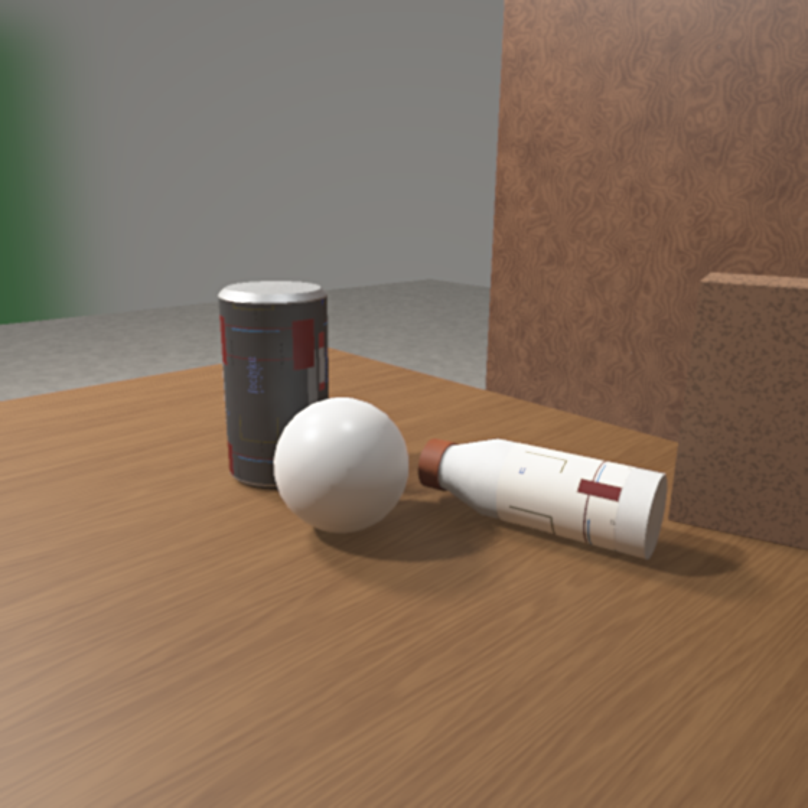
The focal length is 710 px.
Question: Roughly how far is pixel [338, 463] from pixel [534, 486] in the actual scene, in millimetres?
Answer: 105

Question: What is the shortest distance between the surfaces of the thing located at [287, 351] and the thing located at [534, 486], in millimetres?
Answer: 69

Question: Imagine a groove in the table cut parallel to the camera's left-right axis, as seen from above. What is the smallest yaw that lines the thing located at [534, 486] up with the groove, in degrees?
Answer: 32

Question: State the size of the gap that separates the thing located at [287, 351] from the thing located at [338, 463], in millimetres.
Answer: 21

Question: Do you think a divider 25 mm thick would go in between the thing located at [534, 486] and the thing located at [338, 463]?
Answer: no

